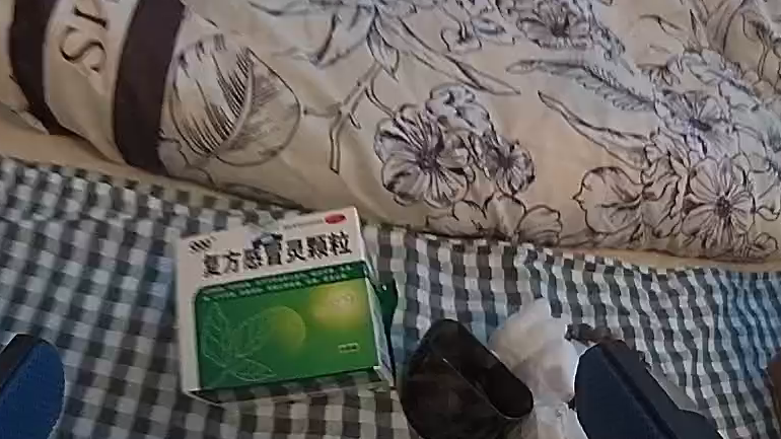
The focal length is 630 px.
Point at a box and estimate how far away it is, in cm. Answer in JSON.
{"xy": [282, 309], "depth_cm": 27.3}
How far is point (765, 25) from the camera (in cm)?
54.0
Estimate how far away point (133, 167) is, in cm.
44.4
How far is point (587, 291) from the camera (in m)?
0.43
